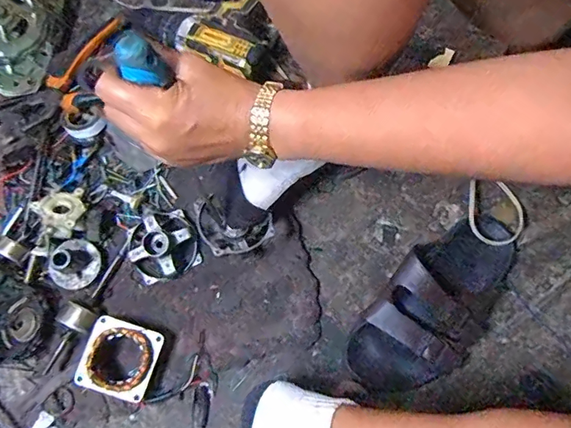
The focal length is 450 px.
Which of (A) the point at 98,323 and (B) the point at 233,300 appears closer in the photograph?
(A) the point at 98,323

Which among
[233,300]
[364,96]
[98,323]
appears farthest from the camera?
[233,300]

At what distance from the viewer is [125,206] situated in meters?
0.568

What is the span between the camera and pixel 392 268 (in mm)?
562

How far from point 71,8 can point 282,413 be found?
1.976ft

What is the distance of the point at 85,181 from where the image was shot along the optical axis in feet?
1.883

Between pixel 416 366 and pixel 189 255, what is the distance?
0.291m

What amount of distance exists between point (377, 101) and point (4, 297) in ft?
1.649

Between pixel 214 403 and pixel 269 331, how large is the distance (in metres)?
0.102

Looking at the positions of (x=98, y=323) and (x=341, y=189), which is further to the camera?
(x=341, y=189)

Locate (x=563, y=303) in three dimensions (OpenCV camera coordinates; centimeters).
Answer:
(33.2, 10.7, 54.3)

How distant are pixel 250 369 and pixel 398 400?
0.553ft

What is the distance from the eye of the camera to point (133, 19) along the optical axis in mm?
628

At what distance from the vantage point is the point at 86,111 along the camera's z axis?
589mm

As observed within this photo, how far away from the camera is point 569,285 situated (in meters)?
0.548

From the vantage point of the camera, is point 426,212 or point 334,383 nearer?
point 334,383

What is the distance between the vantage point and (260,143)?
33.3cm

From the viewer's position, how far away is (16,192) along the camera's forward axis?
1.874ft

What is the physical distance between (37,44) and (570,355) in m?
0.754

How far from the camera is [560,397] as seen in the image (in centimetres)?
51.0

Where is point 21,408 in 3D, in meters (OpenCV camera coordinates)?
(-0.300, 0.221, 0.515)

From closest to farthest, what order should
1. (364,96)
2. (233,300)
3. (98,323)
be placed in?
(364,96)
(98,323)
(233,300)

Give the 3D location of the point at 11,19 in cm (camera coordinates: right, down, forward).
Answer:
(-33.4, -23.6, 55.2)
